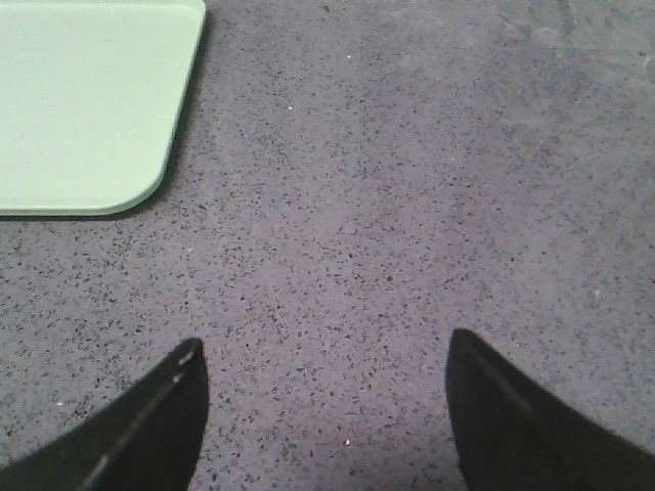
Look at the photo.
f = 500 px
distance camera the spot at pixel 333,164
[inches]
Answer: ~13.5 inches
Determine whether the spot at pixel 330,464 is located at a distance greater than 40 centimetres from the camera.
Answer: no
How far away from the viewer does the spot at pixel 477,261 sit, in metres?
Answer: ~0.292 metres
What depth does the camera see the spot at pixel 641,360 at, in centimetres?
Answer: ~25.4 centimetres
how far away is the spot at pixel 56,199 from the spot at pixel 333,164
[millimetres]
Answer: ~176 millimetres
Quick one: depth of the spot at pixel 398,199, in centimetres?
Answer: ~32.1 centimetres
